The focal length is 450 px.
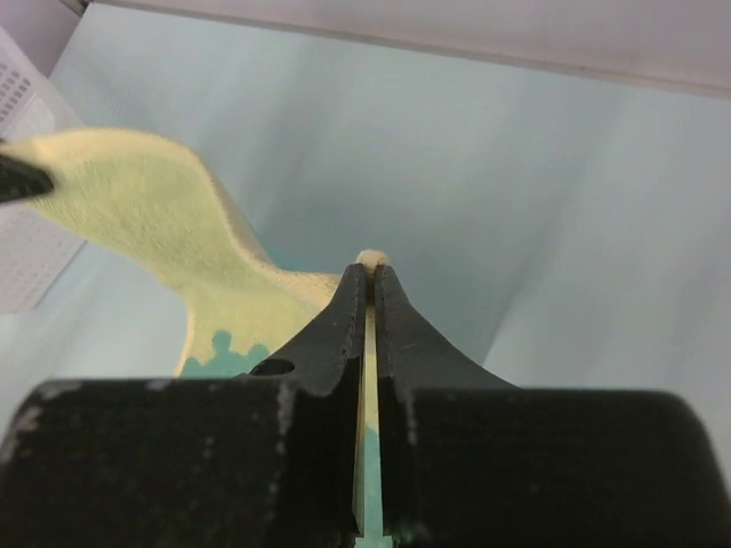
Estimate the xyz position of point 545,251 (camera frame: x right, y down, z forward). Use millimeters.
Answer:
(136, -15, 337)

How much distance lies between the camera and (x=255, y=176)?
18.98 inches

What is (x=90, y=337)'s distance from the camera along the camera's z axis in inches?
18.77

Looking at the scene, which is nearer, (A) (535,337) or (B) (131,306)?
(A) (535,337)

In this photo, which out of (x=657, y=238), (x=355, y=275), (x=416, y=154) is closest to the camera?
(x=355, y=275)

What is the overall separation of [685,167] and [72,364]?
602mm

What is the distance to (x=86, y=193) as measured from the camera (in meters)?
0.239

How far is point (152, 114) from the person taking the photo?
56.5 centimetres

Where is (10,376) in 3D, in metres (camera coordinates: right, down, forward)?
(-0.412, 0.122, 0.502)

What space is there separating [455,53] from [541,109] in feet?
0.332

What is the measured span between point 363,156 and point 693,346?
312 millimetres

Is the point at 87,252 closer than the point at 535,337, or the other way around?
the point at 535,337

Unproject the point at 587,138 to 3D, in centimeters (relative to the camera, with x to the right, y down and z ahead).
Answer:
(17.9, -10.8, 35.8)

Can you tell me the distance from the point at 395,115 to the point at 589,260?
23.0 centimetres

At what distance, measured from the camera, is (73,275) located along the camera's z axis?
0.526 m

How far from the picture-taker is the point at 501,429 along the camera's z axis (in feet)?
0.126

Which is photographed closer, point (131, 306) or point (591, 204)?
point (591, 204)

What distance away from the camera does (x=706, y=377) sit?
0.887 feet

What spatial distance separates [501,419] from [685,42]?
373mm

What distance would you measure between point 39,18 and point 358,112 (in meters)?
0.514

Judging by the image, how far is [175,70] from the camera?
22.09 inches

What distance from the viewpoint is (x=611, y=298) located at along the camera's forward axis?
12.13 inches

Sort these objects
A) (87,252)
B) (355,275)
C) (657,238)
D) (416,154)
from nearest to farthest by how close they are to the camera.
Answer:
(355,275) < (657,238) < (416,154) < (87,252)
